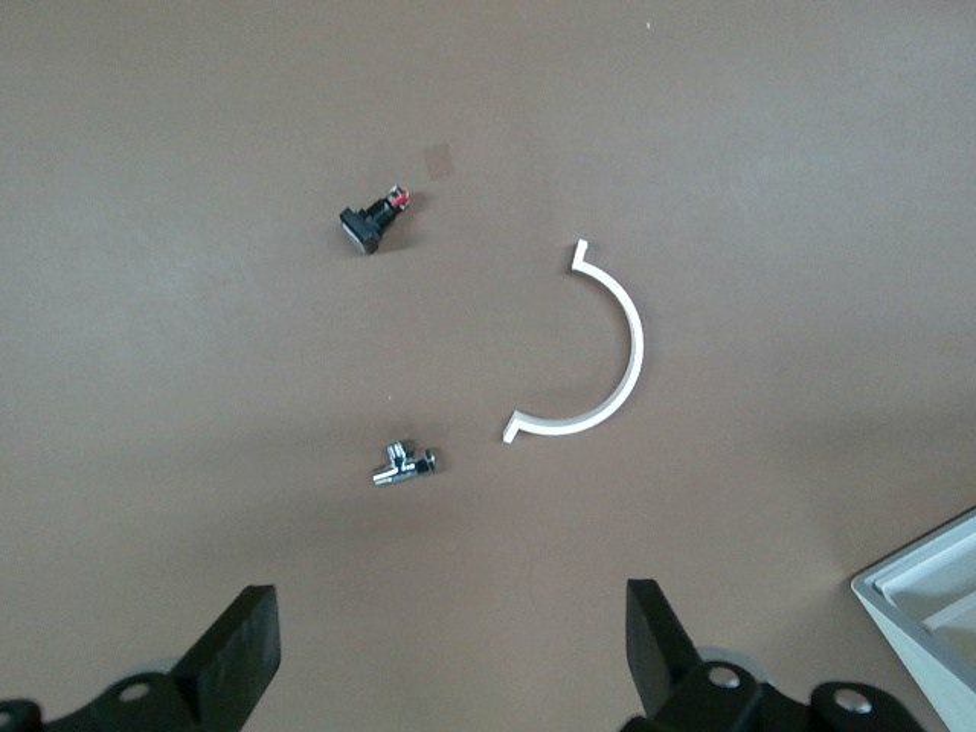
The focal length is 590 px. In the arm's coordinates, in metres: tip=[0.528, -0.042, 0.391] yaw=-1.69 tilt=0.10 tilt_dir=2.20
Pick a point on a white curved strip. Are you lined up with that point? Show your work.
White curved strip: pixel (526, 423)
Where the gripper would land: (513, 372)
Gap right in the image ~ 0.012 m
Gap up in the image ~ -0.044 m
Image right, in the arm's axes = (cos(yaw), sin(yaw)) = (cos(-1.69), sin(-1.69)) = (-0.119, -0.993)
Image up, in the arm's axes = (-sin(yaw), cos(yaw)) = (0.993, -0.119)
Move = gap right * image right + gap up * image up = 0.012 * (-0.119, -0.993) + (-0.044) * (0.993, -0.119) = (-0.045, -0.007) m
Goal = tip + move = (0.528, -0.042) + (-0.045, -0.007) = (0.483, -0.049) m
Distance to move = sqrt((-0.045)**2 + (-0.007)**2) = 0.046 m
Lined up (within 0.02 m)? 0.046 >= 0.02, so no
